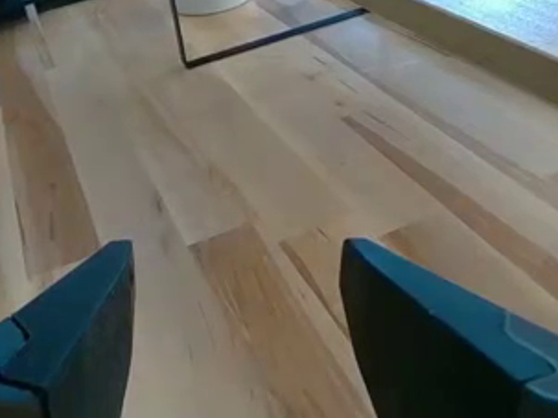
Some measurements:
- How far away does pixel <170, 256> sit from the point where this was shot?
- 319 mm.
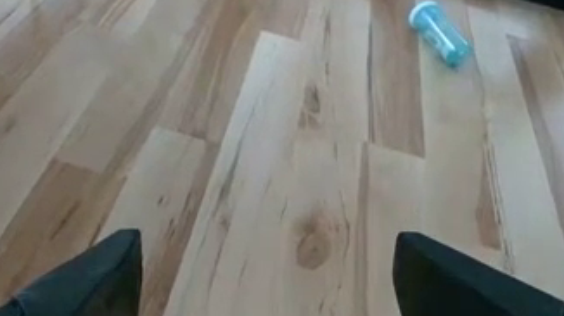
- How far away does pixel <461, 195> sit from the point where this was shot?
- 370 mm.
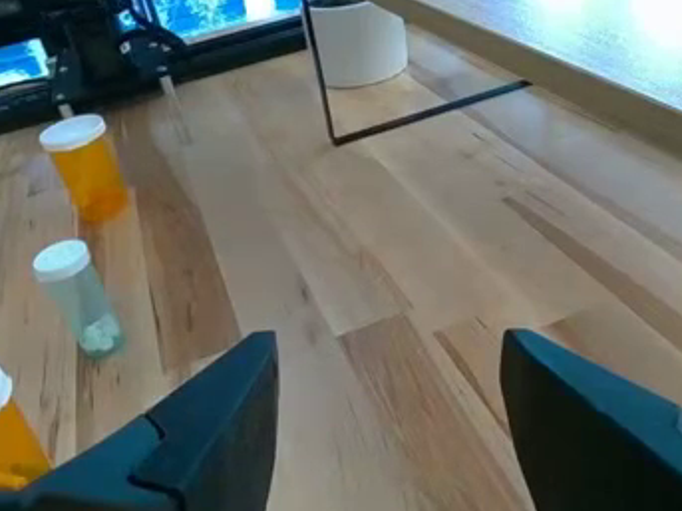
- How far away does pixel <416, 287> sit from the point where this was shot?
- 348 mm.
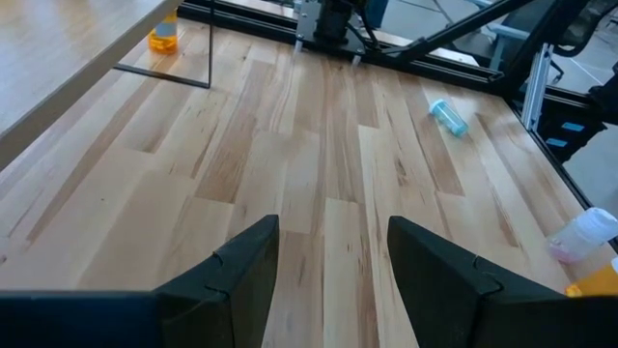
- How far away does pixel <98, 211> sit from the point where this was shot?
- 260 mm.
